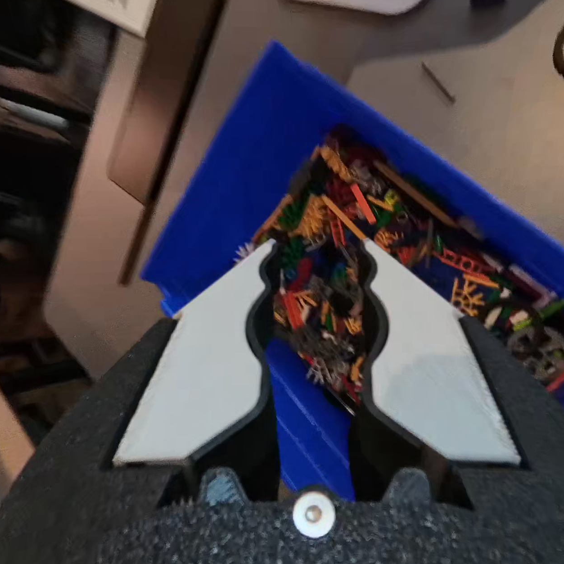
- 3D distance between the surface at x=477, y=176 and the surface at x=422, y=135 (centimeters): 5.5
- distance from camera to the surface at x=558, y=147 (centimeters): 22.6
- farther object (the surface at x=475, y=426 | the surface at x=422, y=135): surface at x=422, y=135
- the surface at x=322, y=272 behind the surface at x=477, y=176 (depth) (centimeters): 7.3
